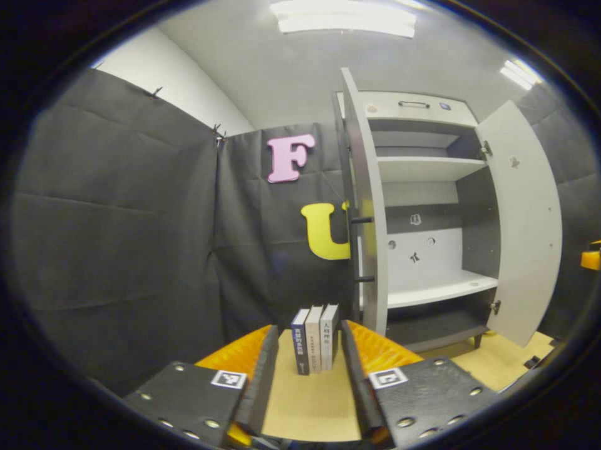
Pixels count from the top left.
Q1. What's the distance from my viewpoint to pixel [283, 139] in centimetres?
A1. 63.5 cm.

Q2. Which one is more in the foreground, pixel [236, 189] or pixel [231, 369]?
A2. Pixel [231, 369].

Q3. the camera and pixel [276, 269] less than 100 cm apart? Reply YES or NO.
A3. YES.

Q4. So how far away from us is pixel [269, 134] in this picture in centimetres?
A4. 64.0 cm.

